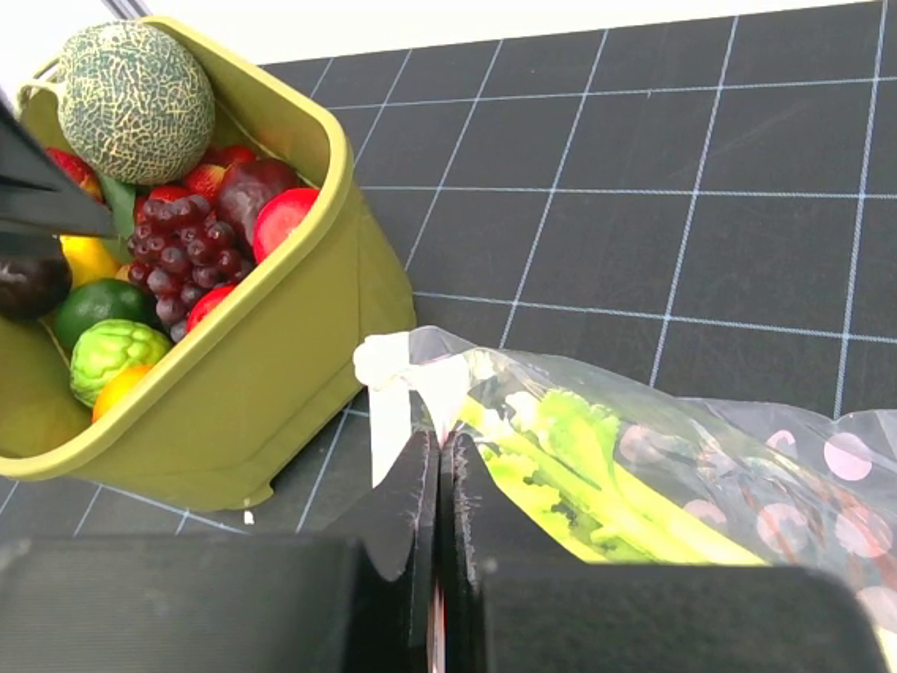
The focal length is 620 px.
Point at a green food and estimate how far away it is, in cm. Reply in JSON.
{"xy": [114, 346], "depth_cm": 44.8}
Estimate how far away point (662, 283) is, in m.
0.424
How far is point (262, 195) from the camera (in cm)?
48.0
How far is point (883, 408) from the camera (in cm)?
34.2
